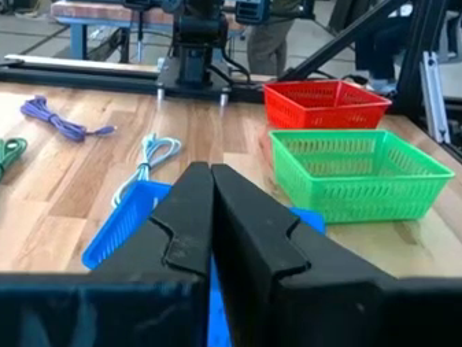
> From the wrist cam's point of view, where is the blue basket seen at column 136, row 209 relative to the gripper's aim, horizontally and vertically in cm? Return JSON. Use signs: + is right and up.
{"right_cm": -4.0, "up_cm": -14.0}
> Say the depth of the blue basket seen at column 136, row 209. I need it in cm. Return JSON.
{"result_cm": 36.2}
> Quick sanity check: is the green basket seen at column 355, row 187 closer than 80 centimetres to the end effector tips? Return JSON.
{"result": true}
